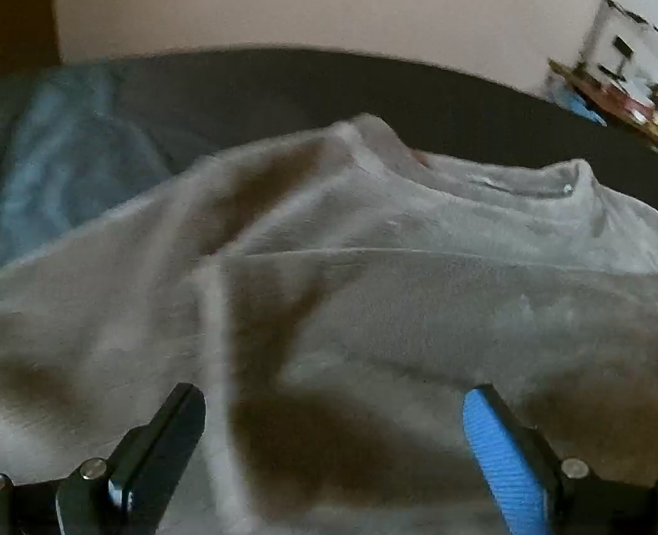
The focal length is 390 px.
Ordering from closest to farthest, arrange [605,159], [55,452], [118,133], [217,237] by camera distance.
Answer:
[55,452] → [217,237] → [118,133] → [605,159]

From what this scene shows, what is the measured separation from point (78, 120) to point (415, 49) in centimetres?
143.4

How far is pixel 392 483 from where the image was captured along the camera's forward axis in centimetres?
13.2

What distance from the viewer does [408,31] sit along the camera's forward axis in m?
1.317

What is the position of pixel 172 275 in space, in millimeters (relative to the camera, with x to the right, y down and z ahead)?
(-78, 3, 182)

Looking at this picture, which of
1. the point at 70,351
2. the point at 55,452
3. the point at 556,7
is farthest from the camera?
the point at 556,7

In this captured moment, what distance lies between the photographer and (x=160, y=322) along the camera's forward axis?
165mm

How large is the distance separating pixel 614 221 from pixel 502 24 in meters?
1.453

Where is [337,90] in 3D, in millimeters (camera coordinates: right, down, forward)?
(8, -178, 363)

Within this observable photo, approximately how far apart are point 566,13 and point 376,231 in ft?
5.692

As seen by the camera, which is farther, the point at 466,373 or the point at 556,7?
the point at 556,7

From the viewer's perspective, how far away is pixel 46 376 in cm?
14.1

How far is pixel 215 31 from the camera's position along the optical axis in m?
1.314

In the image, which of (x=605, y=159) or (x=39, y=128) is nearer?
(x=39, y=128)

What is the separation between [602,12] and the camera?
1109 millimetres

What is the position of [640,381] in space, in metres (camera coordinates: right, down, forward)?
(0.185, 0.065, 0.169)

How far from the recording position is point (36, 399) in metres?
0.132

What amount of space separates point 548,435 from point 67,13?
201.0cm

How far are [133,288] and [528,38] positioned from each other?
5.761 feet

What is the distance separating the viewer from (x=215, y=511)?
0.119 metres

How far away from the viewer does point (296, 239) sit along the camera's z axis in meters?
0.197

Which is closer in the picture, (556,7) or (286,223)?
(286,223)

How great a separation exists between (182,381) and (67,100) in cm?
35.8
